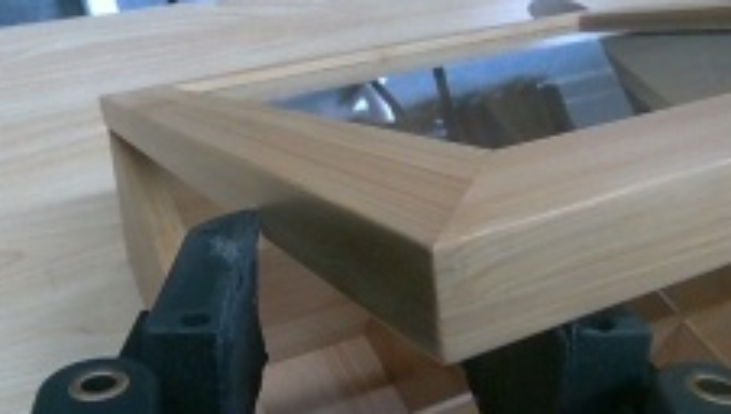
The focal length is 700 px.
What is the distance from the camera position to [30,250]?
0.991ft

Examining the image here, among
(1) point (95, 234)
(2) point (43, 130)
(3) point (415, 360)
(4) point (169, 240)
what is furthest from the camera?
(2) point (43, 130)

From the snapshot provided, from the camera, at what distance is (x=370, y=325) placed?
0.282 m

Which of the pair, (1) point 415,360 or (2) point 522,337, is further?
(1) point 415,360

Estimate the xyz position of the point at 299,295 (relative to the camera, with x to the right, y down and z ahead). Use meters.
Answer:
(-0.024, 0.032, 0.247)

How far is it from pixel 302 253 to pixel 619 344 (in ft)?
0.170

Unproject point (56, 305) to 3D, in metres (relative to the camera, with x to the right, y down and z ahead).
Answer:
(-0.130, 0.041, 0.283)

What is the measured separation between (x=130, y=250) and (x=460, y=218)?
23.9cm

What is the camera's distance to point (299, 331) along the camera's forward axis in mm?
265

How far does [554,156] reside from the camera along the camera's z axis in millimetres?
99

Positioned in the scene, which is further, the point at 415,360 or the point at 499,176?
the point at 415,360

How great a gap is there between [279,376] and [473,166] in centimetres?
19.2

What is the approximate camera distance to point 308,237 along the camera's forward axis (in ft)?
0.349

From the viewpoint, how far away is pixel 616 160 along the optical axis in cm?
9.6

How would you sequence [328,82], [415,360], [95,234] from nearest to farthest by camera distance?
[415,360]
[328,82]
[95,234]

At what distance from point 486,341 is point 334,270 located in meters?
0.025

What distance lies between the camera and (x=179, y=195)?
0.242 meters

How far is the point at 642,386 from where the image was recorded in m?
0.079

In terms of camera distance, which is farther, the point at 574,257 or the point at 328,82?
the point at 328,82

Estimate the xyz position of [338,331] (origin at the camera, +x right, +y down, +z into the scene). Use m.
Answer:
(-0.011, 0.050, 0.277)

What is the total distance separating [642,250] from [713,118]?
0.032 m

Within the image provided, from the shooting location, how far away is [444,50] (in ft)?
1.035

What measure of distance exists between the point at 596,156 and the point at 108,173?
295 mm
